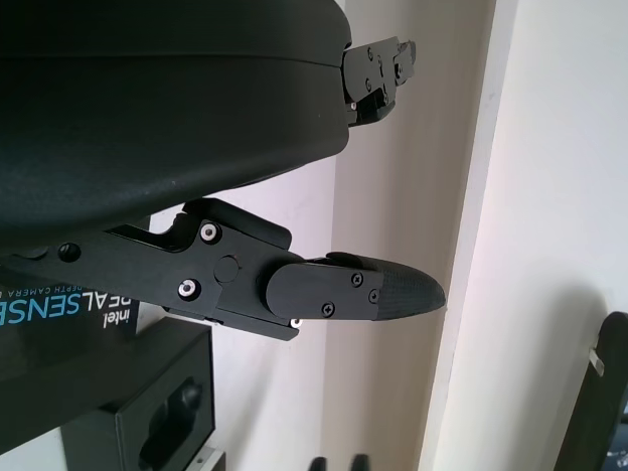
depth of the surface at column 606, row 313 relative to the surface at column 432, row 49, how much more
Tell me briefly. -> 0.098m, approximately.
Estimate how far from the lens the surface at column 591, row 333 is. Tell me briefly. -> 0.693m, roughly.
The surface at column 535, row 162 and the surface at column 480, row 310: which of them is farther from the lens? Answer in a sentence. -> I'd go with the surface at column 480, row 310.
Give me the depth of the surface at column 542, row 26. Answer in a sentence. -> The depth is 0.525m.
